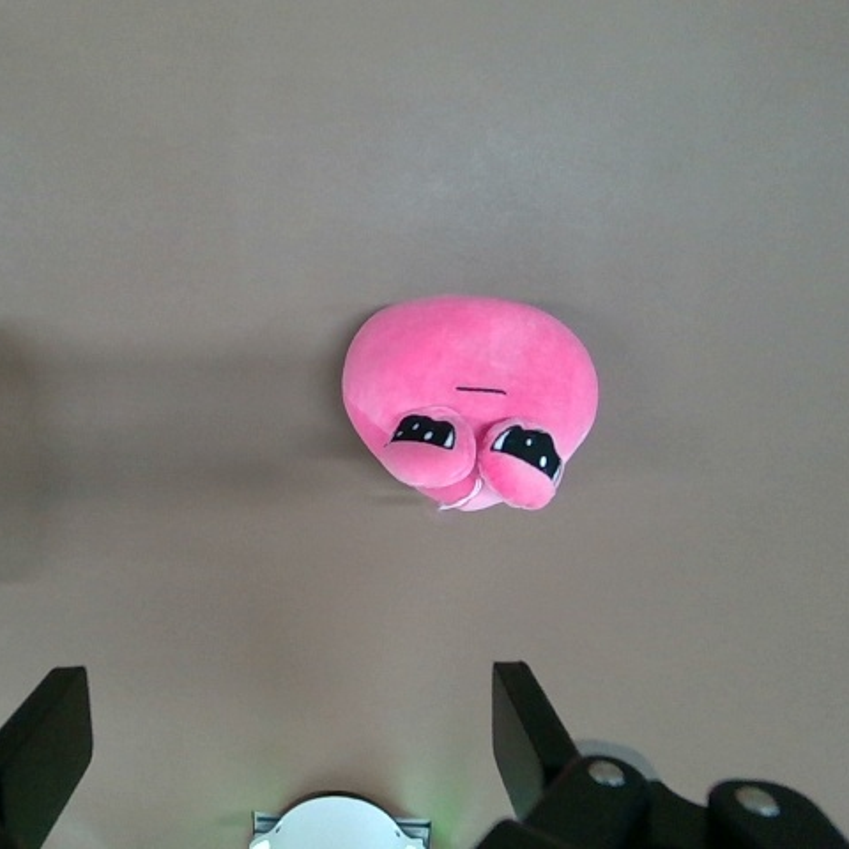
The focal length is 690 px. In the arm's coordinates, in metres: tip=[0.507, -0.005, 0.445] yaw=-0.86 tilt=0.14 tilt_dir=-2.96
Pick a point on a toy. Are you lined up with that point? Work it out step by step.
Toy: at (473, 379)
Going straight down, the gripper lands at: (350, 396)
Error right in the picture: about 0.085 m
Error up in the picture: about 0.018 m
Picture right, in the arm's axes = (cos(yaw), sin(yaw)) = (cos(-0.86), sin(-0.86)) = (0.652, -0.758)
Picture up, in the arm's axes = (-sin(yaw), cos(yaw)) = (0.758, 0.652)
Move = error right * picture right + error up * picture up = 0.085 * (0.652, -0.758) + 0.018 * (0.758, 0.652) = (0.069, -0.053) m
Goal = tip + move = (0.507, -0.005) + (0.069, -0.053) = (0.576, -0.058) m
Distance to move = sqrt(0.069^2 + (-0.053)^2) = 0.087 m
Lined up (within 0.02 m)? 0.087 >= 0.02, so no
